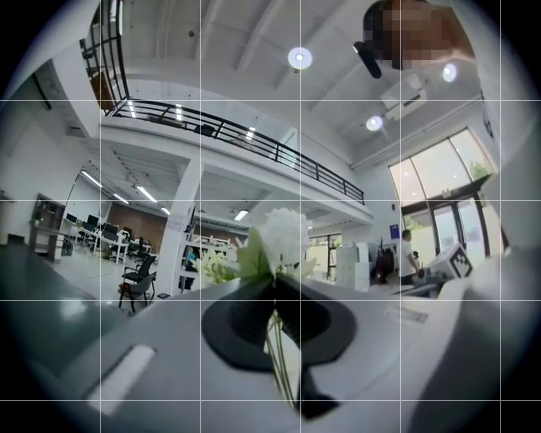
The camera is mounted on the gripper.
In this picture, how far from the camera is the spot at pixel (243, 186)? In camera coordinates, the spot at pixel (243, 186) has a depth of 296 centimeters.
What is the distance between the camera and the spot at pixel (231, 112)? From where the picture was taken, the spot at pixel (231, 112) is about 437 centimeters away.
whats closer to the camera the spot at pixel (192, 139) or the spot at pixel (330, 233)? Measured from the camera, the closer of the spot at pixel (192, 139) and the spot at pixel (330, 233) is the spot at pixel (192, 139).
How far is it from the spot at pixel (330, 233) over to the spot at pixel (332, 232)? The segment joining the spot at pixel (330, 233) and the spot at pixel (332, 232) has a length of 15 centimeters.
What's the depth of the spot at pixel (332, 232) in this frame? By my estimate, the spot at pixel (332, 232) is 538 centimeters from the camera.
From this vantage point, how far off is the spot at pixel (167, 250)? In this image, the depth of the spot at pixel (167, 250) is roughly 132 centimeters.
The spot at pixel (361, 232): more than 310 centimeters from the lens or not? Yep
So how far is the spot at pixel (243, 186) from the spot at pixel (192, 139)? The spot at pixel (243, 186) and the spot at pixel (192, 139) are 150 centimeters apart.
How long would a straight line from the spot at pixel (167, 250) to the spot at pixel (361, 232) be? Taking depth into account, the spot at pixel (167, 250) and the spot at pixel (361, 232) are 551 centimeters apart.
